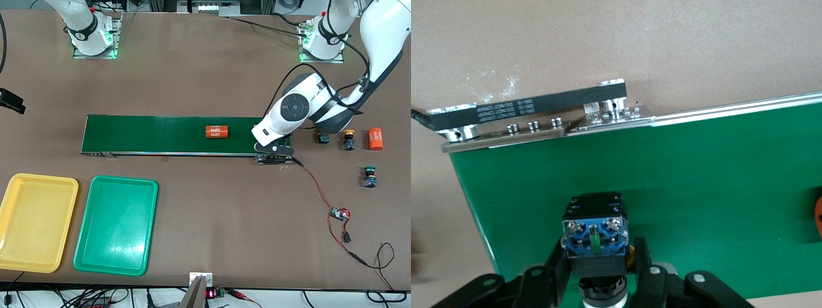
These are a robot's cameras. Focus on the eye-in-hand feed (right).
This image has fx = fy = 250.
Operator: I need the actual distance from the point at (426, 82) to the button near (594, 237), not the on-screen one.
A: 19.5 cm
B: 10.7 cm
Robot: A
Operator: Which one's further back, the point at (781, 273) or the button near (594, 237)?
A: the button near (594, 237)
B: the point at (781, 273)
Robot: B
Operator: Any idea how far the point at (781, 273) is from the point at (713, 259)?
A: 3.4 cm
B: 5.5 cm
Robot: B
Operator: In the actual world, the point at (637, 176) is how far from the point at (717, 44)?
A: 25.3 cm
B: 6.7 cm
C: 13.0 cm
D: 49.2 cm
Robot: C
